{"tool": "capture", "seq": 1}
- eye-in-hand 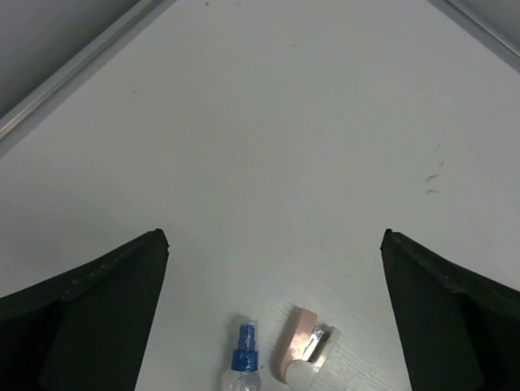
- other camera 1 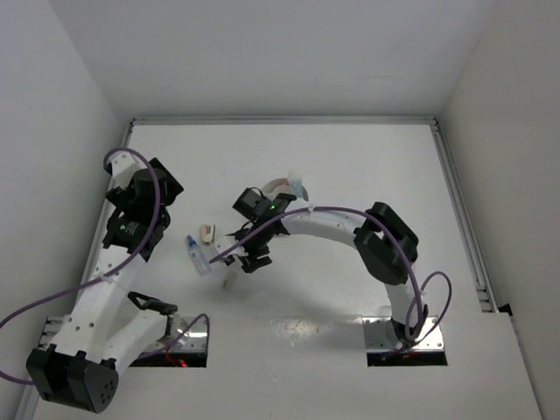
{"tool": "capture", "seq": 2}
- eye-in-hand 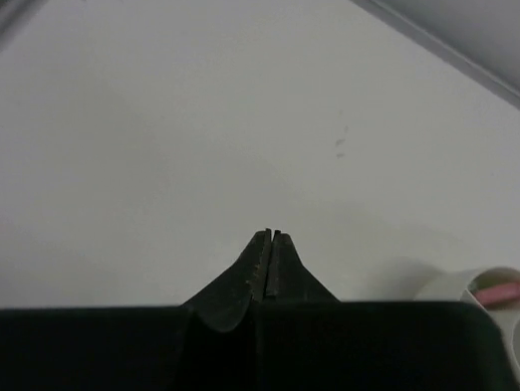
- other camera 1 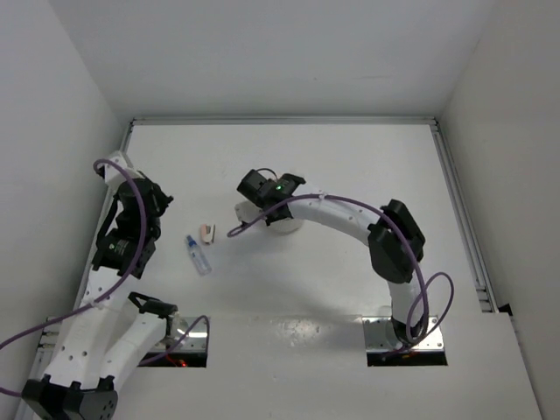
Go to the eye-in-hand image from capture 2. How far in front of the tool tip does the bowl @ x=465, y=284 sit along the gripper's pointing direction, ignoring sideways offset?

0.082 meters.

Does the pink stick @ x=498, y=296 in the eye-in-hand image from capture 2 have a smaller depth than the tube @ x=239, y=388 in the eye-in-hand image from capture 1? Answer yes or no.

No.

